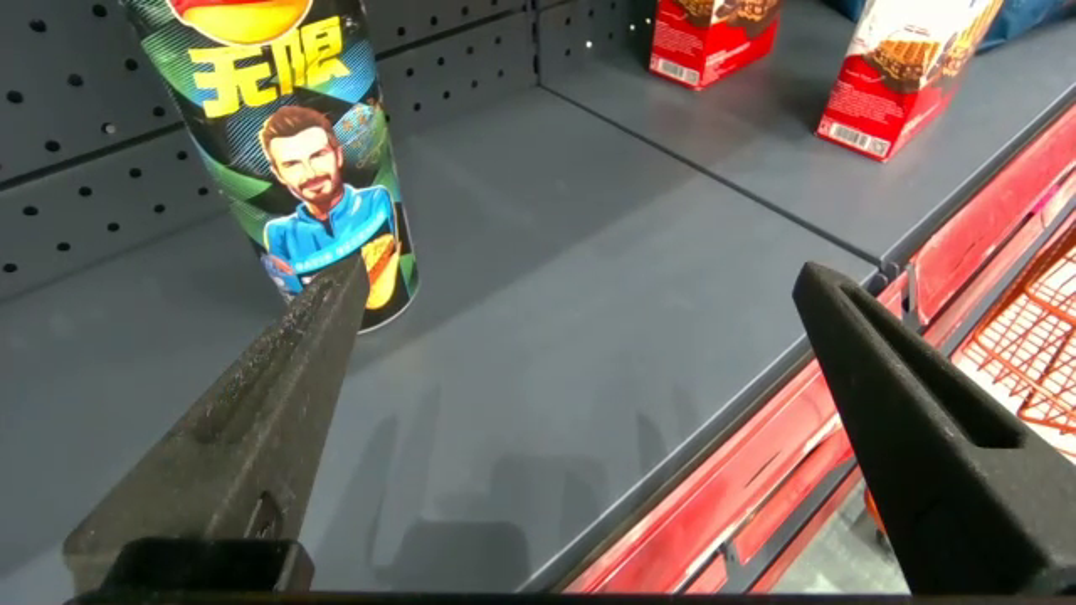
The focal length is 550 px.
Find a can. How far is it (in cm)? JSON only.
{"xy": [263, 61], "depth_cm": 19.1}
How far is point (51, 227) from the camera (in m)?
0.329
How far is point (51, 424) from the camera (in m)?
0.265
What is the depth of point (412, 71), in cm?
41.7
